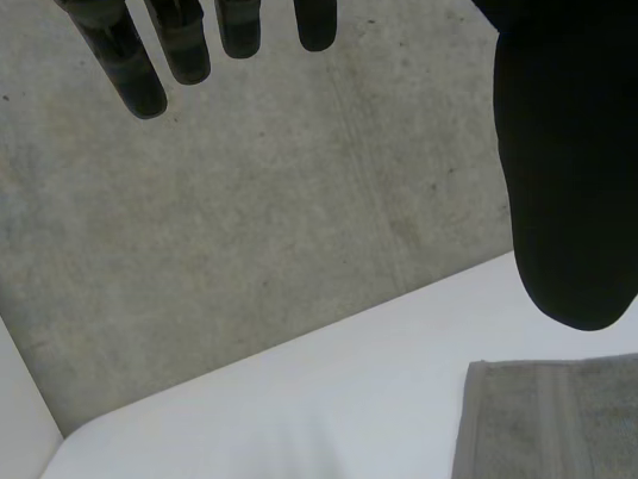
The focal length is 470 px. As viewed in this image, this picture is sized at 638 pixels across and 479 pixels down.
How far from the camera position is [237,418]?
1.899 ft

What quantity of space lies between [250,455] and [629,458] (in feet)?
1.14

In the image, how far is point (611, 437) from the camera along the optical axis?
1.154 feet

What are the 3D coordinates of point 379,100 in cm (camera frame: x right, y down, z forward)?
(9.3, -21.5, 71.7)

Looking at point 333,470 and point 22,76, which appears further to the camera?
point 22,76

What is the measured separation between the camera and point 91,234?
676 millimetres

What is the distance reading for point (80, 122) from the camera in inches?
25.52

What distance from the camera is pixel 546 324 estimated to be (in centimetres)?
53.6

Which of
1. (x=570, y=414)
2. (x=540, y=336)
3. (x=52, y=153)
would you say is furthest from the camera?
(x=52, y=153)

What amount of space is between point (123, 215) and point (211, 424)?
317mm

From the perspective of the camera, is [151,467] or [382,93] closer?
[151,467]

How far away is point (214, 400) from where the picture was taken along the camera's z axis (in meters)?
0.64

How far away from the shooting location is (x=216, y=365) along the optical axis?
73.9 cm

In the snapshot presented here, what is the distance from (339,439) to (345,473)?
0.05 meters

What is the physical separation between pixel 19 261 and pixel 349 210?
0.48 meters

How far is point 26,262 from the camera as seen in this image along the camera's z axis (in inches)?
26.28

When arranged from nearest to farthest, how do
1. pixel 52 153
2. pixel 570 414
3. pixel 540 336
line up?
pixel 570 414
pixel 540 336
pixel 52 153

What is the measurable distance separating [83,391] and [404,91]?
66.8cm

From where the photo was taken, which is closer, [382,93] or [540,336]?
[540,336]

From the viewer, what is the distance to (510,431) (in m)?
0.40

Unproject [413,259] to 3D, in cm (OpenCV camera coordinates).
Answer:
(15.7, 3.2, 77.1)

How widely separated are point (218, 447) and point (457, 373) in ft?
0.92

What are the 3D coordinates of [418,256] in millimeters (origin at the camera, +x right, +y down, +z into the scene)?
(165, 28, 772)
